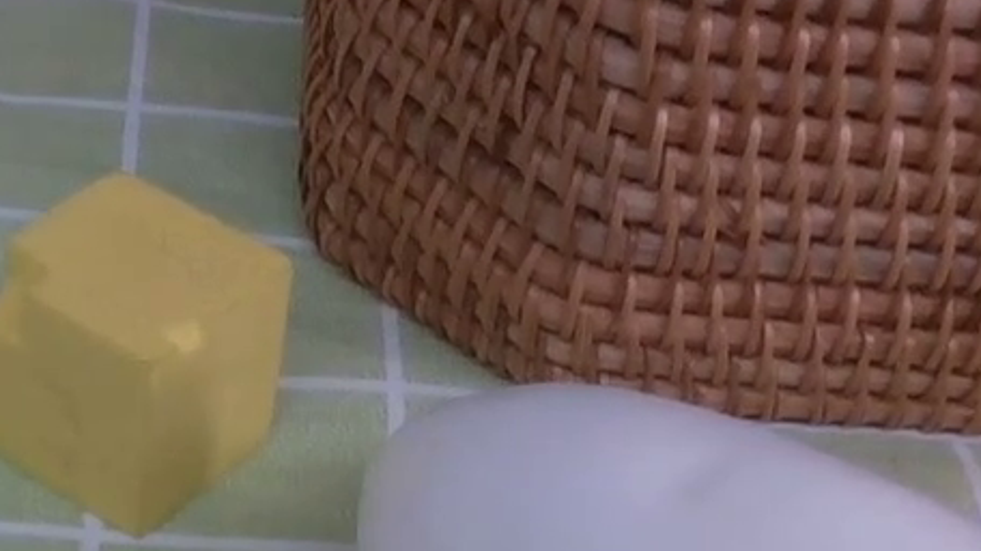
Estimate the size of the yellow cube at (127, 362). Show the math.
Real size: about 4.6 cm
Endpoints: (60, 494), (203, 214)
Apparent size = sqrt((203 - 60)^2 + (494 - 214)^2) = 314 px
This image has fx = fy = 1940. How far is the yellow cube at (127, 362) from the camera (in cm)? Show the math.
Distance from the camera = focal length * real size / apparent size = 1940 * 4.6 / 314 = 28.4 cm
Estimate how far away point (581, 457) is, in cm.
23.3
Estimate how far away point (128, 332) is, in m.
0.266
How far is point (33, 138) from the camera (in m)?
0.360
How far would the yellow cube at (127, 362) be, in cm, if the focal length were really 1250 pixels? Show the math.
Distance from the camera = focal length * real size / apparent size = 1250 * 4.6 / 314 = 18.3 cm
